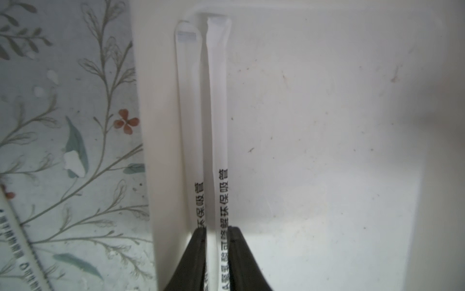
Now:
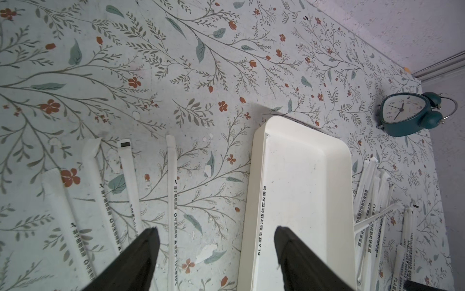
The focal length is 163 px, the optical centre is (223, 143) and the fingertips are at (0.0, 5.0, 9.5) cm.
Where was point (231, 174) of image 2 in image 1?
[133, 157]
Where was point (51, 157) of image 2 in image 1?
out of view
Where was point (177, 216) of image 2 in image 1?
[39, 259]
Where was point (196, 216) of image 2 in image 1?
[80, 253]
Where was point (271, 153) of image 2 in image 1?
[241, 72]
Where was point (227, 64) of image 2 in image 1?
out of view
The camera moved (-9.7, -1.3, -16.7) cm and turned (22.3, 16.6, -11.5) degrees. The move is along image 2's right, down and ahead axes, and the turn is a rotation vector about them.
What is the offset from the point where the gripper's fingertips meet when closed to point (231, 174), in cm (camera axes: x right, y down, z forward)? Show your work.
Same point in image 1: (133, 157)
Lens distortion: small
Corrected for the turn = (133, 157) rotated by (-22.3, -16.6, 11.5) degrees = (31, 208)
Disparity in x = 31 - 231 = -200 px
Pixels from centre = 31 - 223 = -192 px
Depth = (focal length × move right - pixels from centre × move ahead) / disparity = (163 × (-9.7) - (-192) × (-16.7)) / (-200) = (-1581.1 - 3206.4) / (-200) = -4787.5 / (-200) = 23.9 cm
Right of the camera ≈ 1.1 cm
Down from the camera ≈ 4.2 cm
Offset = (right, down, depth) - fingertips = (1.1, 4.2, 23.9) - (0.0, 5.0, 9.5) = (1.1, -0.8, 14.4) cm
Between the fingers? no
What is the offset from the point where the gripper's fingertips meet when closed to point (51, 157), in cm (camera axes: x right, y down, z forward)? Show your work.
Same point in image 1: out of view, so can't triangulate
Depth ≈ 16.5 cm
Right of the camera = (x - centre x) × depth / focal length = (51 - 223) × 16.5 / 163 = -17.4 cm
Down from the camera = (y - centre y) × depth / focal length = (157 - 143) × 16.5 / 163 = 1.4 cm
Offset = (right, down, depth) - fingertips = (-17.4, 1.4, 16.5) - (0.0, 5.0, 9.5) = (-17.4, -3.6, 7.0) cm
Between the fingers? no
